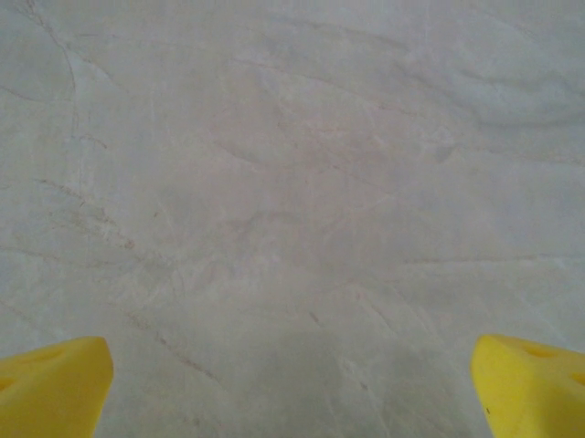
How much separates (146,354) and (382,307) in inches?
3.36

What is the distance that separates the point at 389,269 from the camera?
0.135 m

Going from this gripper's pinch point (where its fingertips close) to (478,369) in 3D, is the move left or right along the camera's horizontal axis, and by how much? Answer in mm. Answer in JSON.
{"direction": "right", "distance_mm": 48}

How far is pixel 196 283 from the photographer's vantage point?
0.134m

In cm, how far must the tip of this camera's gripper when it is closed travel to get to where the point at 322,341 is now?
3.6

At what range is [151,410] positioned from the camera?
119 mm

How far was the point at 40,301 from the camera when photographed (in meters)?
0.133

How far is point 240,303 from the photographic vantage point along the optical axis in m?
0.131

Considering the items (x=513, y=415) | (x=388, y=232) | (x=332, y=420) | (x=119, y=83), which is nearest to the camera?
(x=513, y=415)

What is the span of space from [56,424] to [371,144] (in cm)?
13.9

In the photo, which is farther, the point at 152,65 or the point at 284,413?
the point at 152,65

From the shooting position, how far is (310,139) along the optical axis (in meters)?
0.157

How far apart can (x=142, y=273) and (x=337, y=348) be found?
7.8 cm

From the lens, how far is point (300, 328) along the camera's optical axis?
0.128 metres

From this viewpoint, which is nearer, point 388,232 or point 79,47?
point 388,232

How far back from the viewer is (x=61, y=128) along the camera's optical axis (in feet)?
0.529

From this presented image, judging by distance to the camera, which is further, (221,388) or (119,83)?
(119,83)

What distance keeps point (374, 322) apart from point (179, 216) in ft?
0.279

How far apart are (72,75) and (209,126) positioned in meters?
0.076

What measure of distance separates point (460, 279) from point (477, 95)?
8.9cm

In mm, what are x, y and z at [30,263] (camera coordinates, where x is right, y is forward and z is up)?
(-100, 138, -17)

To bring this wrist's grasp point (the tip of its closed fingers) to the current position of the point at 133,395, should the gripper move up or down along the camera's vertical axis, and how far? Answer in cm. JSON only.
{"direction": "down", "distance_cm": 2.4}

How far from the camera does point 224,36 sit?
181mm

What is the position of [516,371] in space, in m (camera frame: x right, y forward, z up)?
(0.049, 0.076, -0.033)

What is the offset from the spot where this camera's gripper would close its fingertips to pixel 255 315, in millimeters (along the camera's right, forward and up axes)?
(-12, 37, 1)

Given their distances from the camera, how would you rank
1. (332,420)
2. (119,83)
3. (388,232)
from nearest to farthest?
(332,420) → (388,232) → (119,83)

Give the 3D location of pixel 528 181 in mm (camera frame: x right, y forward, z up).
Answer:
(100, 147, 16)
